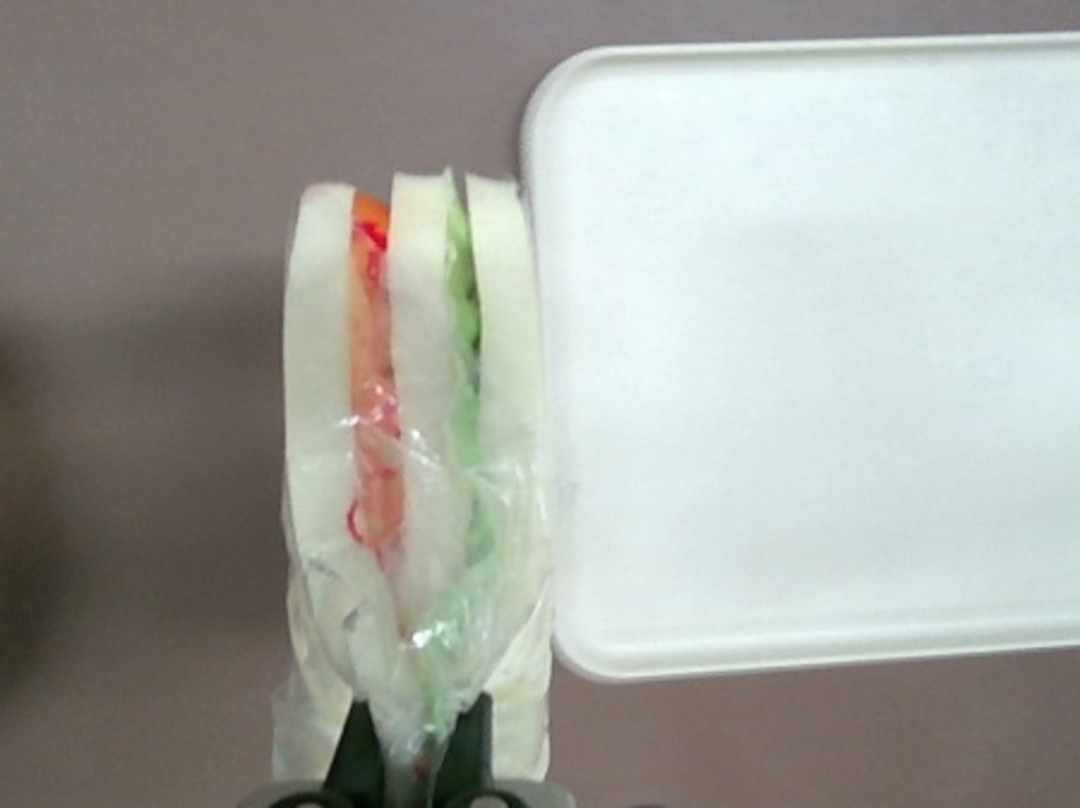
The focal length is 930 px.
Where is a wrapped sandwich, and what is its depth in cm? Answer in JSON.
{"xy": [416, 490], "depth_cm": 14.6}
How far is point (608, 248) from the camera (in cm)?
37.8
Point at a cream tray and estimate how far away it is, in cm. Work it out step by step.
Position in the image: (920, 332)
Edge pixels: (910, 39), (931, 655)
Apparent size = √((931 − 910)² + (655 − 39)²) = 616 px
True size ≈ 27.3 cm
Depth = focal length × true size ÷ apparent size = 930 × 27.3 ÷ 616 = 41.2 cm
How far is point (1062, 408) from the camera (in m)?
0.408
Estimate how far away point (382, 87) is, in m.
0.359
